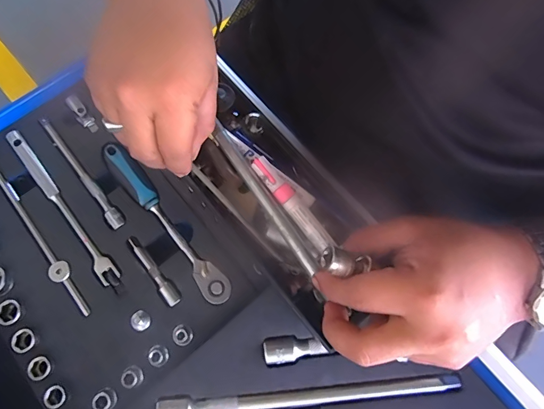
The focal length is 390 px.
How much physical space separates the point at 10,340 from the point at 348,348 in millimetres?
271

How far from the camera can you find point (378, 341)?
9.64 inches

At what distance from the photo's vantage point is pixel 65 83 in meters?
0.387

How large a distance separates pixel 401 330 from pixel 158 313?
0.204 meters

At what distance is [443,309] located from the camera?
0.235 meters

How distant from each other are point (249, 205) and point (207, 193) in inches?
1.80

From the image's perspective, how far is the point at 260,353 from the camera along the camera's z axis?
13.47 inches

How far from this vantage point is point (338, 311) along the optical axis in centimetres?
27.6

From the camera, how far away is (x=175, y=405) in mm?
327

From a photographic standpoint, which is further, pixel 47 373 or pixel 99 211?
pixel 99 211

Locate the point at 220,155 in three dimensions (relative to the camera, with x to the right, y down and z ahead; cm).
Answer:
(-4.6, -4.4, 34.6)

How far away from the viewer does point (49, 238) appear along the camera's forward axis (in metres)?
0.356

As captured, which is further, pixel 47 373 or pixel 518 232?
pixel 47 373

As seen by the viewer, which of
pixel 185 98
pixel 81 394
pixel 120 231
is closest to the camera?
pixel 185 98

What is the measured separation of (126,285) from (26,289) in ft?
0.279

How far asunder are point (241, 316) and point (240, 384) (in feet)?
0.172

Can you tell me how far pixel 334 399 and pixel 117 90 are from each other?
290 millimetres

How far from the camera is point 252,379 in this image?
0.337 meters

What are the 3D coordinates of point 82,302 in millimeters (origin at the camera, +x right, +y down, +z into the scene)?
(-166, 85, 345)

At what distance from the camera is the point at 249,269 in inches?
14.20

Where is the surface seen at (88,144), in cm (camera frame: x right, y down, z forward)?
(-18.4, -6.1, 38.3)

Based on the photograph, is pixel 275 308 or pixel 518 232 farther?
pixel 275 308

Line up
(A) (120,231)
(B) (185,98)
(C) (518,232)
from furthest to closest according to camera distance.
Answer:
(A) (120,231) > (C) (518,232) > (B) (185,98)
